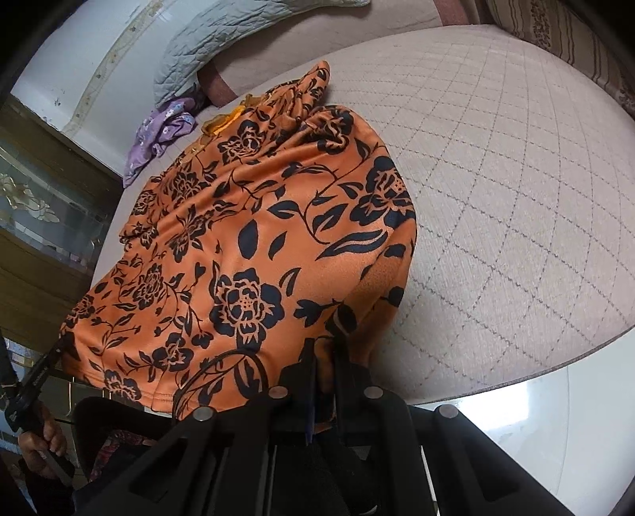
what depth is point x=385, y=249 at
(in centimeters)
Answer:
14.7
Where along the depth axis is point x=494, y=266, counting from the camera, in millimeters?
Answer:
133
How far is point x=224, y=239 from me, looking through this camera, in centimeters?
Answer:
22.0
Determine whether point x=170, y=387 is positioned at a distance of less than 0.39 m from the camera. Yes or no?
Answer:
Yes
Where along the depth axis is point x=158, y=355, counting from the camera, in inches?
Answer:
8.6
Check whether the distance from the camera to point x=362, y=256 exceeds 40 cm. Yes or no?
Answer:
No
